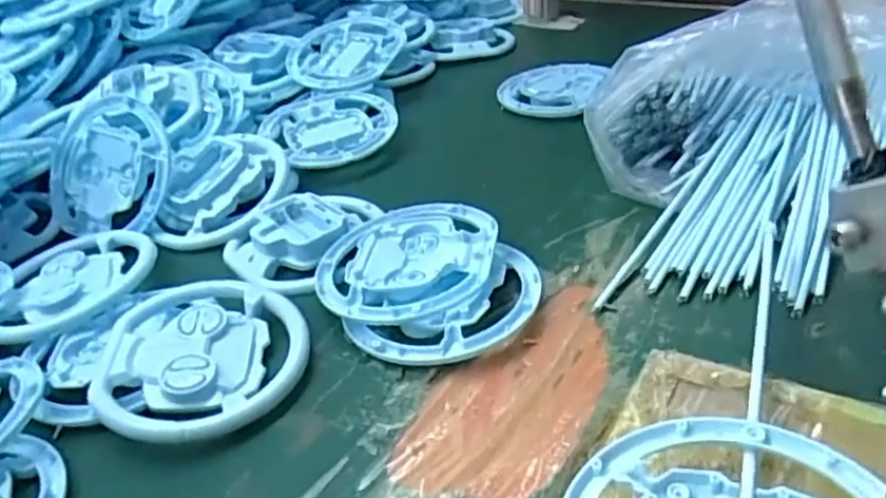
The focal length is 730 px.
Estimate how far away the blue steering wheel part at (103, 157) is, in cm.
49.3
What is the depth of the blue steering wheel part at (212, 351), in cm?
36.3
